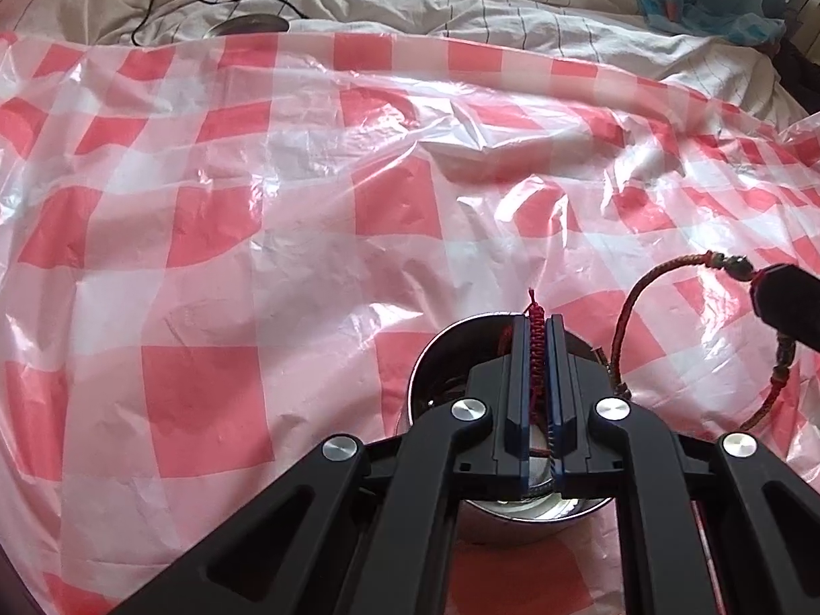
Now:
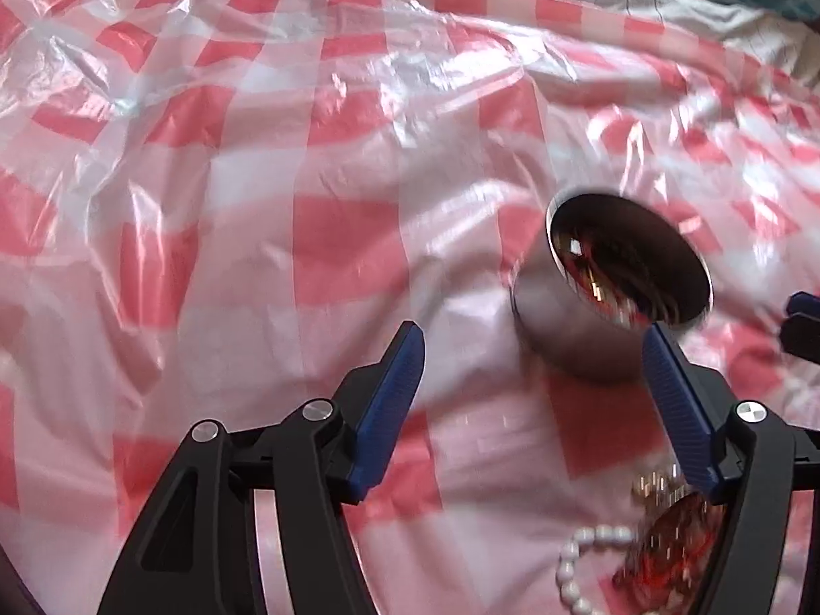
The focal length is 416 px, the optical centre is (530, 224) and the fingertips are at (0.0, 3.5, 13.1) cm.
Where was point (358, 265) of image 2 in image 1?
[218, 429]
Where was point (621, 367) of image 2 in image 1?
[527, 536]
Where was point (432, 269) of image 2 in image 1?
[296, 433]
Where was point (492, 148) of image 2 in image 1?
[372, 258]
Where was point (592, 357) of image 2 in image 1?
[486, 532]
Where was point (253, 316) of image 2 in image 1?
[123, 485]
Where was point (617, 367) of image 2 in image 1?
[522, 535]
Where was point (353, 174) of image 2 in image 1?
[201, 314]
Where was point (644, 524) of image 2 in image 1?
out of view
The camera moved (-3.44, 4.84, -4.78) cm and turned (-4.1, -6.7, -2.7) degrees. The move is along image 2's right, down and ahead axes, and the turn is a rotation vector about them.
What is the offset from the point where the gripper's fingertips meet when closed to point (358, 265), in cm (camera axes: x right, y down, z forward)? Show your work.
Same point in image 1: (218, 429)
Lens distortion: too large to triangulate
Estimated depth ≈ 18.2 cm
Right of the camera ≈ -8.0 cm
Down from the camera ≈ 2.0 cm
Offset = (right, down, depth) − fingertips = (-8.0, 2.0, 18.2) − (0.0, 3.5, 13.1) = (-8.0, -1.5, 5.1) cm
If I closed now, would that point be between the fingertips? no
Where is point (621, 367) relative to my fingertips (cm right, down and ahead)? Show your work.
Same point in image 1: (527, 536)
Lens distortion: too large to triangulate
Estimated depth ≈ 18.8 cm
Right of the camera ≈ 4.4 cm
Down from the camera ≈ 6.9 cm
Offset = (right, down, depth) − fingertips = (4.4, 6.9, 18.8) − (0.0, 3.5, 13.1) = (4.4, 3.4, 5.7) cm
If I closed now, would that point be between the fingertips? no
